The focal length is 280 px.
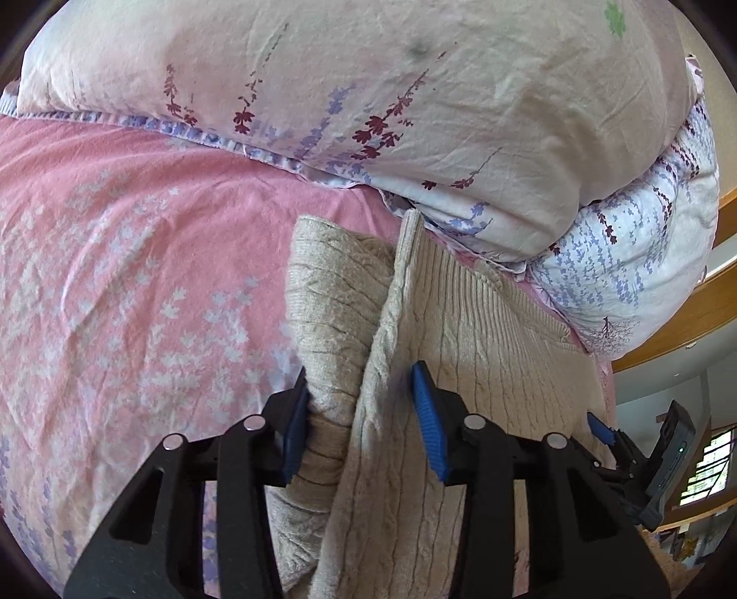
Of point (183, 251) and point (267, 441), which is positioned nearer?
point (267, 441)

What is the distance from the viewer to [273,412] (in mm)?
82

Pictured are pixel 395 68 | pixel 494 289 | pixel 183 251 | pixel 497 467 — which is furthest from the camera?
pixel 494 289

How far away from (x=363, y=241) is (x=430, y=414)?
9.7 cm

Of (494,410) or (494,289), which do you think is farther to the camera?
(494,289)

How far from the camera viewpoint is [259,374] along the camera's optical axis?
0.118 metres

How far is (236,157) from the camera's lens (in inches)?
5.77

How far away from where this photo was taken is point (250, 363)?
0.385 feet

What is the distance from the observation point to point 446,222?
0.197m

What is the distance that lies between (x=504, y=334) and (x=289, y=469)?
18.3 cm

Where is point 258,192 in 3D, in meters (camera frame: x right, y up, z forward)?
(-0.063, 0.063, 0.148)

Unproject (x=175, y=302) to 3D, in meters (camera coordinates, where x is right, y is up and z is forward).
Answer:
(-0.087, -0.001, 0.107)

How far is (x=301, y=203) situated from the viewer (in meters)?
0.157

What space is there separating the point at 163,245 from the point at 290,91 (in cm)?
9.3

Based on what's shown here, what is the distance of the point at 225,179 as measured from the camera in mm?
140

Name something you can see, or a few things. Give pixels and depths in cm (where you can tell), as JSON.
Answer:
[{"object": "bunched sleeve", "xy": [332, 299], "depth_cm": 11.7}, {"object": "window", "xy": [705, 474]}, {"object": "ridge", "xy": [383, 322], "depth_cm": 12.4}, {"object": "pink bed sheet", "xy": [115, 231]}, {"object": "bulky floral duvet", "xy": [414, 91], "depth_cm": 9.8}]

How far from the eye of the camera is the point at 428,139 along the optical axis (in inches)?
4.85

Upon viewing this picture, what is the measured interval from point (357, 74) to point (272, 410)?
0.133 metres
